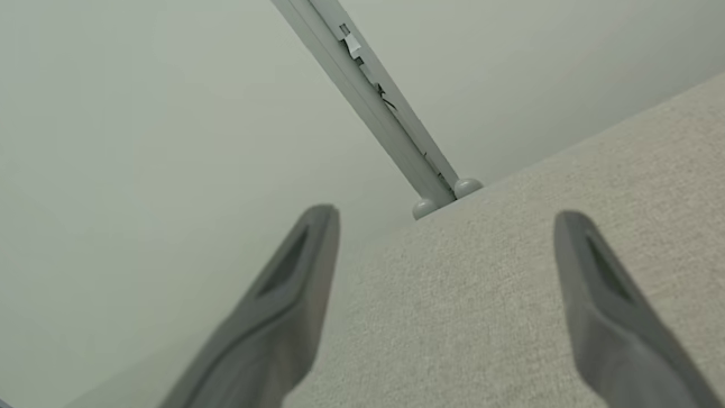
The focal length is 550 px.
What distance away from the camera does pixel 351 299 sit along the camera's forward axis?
426 mm

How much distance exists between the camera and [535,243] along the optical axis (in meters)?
0.332

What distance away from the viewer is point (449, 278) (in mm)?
362

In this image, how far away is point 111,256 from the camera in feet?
3.107

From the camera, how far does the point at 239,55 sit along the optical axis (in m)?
0.717

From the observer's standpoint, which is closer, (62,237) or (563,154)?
(563,154)

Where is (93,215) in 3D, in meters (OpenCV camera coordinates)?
(-0.404, 0.016, 0.905)

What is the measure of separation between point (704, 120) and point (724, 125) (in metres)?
0.021

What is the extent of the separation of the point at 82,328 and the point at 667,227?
104.6 centimetres

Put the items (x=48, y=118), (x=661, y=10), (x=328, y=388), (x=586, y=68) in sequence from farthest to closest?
(x=48, y=118) → (x=586, y=68) → (x=661, y=10) → (x=328, y=388)

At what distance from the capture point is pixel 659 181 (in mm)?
305

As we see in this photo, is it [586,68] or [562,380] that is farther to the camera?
[586,68]

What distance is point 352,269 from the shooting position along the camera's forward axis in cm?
47.8

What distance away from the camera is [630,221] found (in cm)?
29.3

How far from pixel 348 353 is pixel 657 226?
0.207 m

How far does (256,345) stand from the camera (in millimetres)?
80

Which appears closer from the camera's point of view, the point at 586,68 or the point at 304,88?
the point at 586,68

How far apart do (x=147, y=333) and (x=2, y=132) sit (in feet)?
1.310

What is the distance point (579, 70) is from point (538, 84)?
0.174 ft

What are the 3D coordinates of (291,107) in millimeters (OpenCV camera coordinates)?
(-91, -127, 742)

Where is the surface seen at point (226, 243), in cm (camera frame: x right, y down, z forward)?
(-20.6, 6.0, 88.8)

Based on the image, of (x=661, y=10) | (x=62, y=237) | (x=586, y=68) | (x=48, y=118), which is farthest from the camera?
(x=62, y=237)

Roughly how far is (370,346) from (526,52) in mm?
439
